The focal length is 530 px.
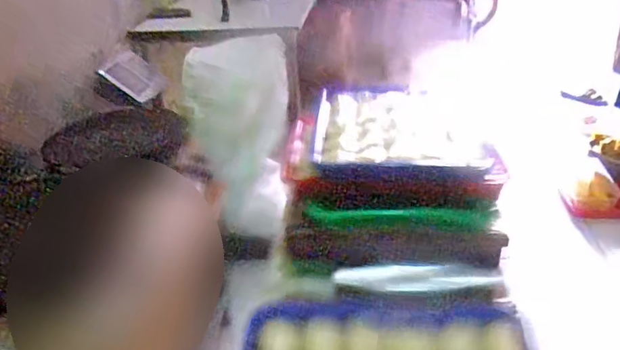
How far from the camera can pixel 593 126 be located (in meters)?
2.35

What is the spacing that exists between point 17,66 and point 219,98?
632 mm

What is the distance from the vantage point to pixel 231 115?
70.07 inches

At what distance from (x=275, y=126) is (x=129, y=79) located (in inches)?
19.39

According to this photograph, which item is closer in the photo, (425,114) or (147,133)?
(147,133)

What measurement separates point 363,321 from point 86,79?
3.203 feet

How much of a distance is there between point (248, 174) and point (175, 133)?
389mm

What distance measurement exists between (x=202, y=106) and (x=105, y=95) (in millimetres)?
326

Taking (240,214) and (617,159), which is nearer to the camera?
(240,214)

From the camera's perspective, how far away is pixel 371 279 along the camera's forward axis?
113.2 cm

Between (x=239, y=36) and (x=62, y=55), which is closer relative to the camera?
(x=62, y=55)

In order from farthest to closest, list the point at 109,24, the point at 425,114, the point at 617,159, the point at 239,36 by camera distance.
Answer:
the point at 425,114 → the point at 617,159 → the point at 239,36 → the point at 109,24

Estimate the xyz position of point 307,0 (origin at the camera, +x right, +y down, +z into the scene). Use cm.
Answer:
(-1.0, -74.8, 229.3)

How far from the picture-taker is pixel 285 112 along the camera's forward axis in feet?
5.92

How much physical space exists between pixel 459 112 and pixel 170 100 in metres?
1.60

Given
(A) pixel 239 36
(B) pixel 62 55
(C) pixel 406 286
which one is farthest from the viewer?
(A) pixel 239 36

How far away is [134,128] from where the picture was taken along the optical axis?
143.0 cm

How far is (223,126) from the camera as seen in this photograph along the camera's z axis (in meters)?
1.78

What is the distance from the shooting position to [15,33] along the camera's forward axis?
121.9 cm

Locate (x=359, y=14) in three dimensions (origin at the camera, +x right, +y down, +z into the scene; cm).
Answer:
(25.9, -84.5, 282.0)

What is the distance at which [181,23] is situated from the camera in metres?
1.99

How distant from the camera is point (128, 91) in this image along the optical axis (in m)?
1.53

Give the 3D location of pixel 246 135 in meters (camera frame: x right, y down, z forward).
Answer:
(-0.216, -0.134, 1.804)
